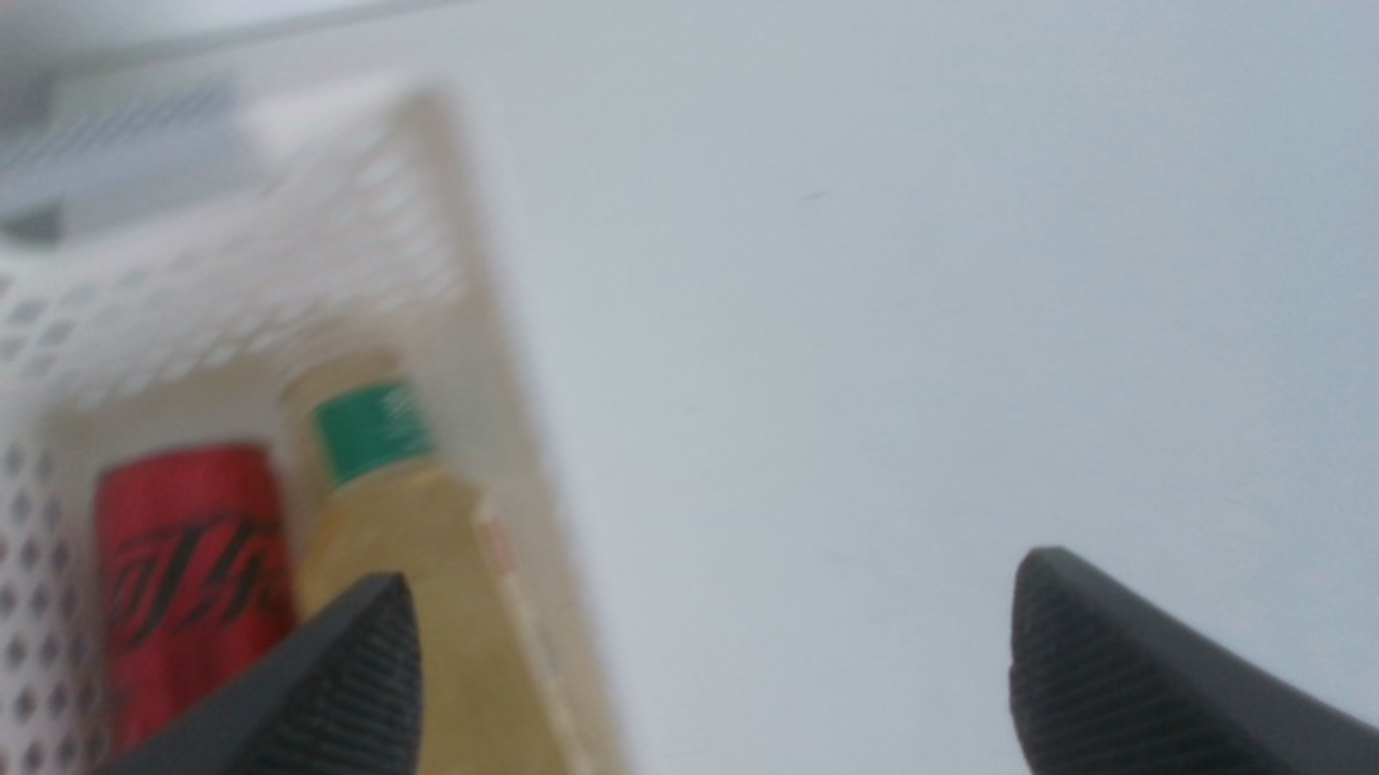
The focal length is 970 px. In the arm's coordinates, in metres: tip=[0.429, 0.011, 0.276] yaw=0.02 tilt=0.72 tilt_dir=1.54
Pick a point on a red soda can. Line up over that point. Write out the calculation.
Red soda can: at (184, 571)
Spot straight below the gripper: (694, 694)
Gap right in the picture: about -0.145 m
Gap up in the picture: about 0.037 m
Picture right, in the arm's axes = (cos(yaw), sin(yaw)) = (cos(0.02), sin(0.02)) = (1.000, 0.020)
Picture up, in the arm's axes = (-sin(yaw), cos(yaw)) = (-0.020, 1.000)
Move = gap right * picture right + gap up * picture up = -0.145 * (1.000, 0.020) + 0.037 * (-0.020, 1.000) = (-0.146, 0.034) m
Goal = tip + move = (0.429, 0.011) + (-0.146, 0.034) = (0.283, 0.045) m
Length of the move = sqrt((-0.146)^2 + 0.034^2) = 0.150 m
Lined up already (within 0.02 m)? 0.150 >= 0.02, so no
